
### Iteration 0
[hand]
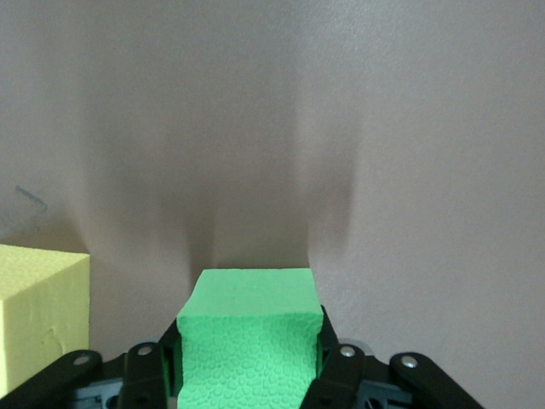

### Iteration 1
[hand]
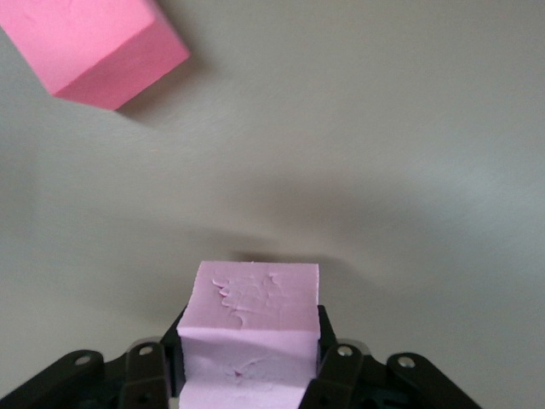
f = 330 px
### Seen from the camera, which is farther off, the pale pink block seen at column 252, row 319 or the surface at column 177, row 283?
surface at column 177, row 283

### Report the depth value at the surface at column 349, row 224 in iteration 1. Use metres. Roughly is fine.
0.22

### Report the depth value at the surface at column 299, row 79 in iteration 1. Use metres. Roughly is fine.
0.20

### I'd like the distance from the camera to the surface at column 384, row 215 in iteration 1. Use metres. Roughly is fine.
0.22

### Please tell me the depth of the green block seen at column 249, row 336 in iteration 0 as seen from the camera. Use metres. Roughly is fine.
0.13

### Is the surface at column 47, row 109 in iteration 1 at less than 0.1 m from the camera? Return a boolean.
False

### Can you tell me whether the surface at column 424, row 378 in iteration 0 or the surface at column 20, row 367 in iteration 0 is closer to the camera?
surface at column 424, row 378 in iteration 0

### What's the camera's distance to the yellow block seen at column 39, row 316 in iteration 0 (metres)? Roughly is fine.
0.15

